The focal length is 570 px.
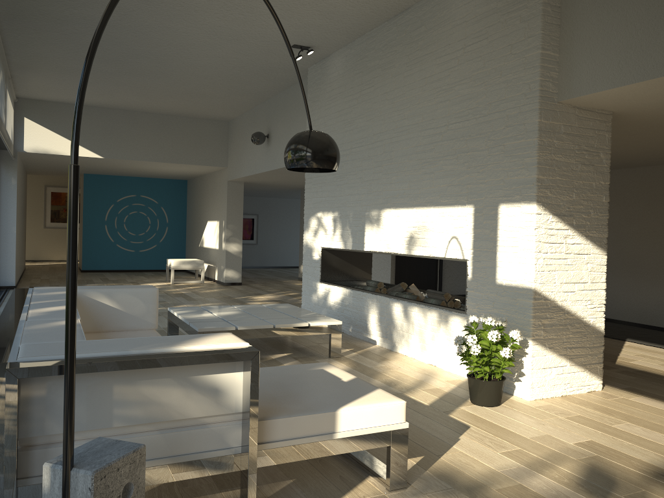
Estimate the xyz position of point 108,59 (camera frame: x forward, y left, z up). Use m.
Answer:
(6.88, 2.67, 2.18)

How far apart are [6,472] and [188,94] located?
761 centimetres

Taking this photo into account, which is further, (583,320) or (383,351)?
(383,351)

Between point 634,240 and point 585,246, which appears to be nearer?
point 585,246

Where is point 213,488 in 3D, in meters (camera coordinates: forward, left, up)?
(2.35, 0.49, -1.01)

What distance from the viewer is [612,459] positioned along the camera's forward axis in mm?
2780

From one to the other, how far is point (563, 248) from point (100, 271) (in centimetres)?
1136

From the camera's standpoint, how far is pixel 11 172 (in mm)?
9128

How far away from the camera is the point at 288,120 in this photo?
798 centimetres

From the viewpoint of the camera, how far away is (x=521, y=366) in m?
3.79

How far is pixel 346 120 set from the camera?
20.0 feet

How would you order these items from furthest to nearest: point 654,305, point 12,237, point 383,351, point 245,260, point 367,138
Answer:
point 245,260, point 12,237, point 654,305, point 367,138, point 383,351

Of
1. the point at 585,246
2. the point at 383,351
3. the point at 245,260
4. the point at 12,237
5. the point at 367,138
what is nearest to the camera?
the point at 585,246

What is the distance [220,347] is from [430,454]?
4.34ft

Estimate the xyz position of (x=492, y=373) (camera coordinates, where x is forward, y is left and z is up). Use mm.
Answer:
(3598, -1004, -827)

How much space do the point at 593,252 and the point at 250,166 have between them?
6.48 metres

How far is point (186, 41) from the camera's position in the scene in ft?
20.2

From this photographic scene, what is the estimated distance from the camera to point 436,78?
4.68 metres

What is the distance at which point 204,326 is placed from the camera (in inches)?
174

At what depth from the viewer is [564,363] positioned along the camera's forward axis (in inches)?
152

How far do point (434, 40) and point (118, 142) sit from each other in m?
6.79

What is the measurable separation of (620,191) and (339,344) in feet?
14.9

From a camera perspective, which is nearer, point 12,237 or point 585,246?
point 585,246
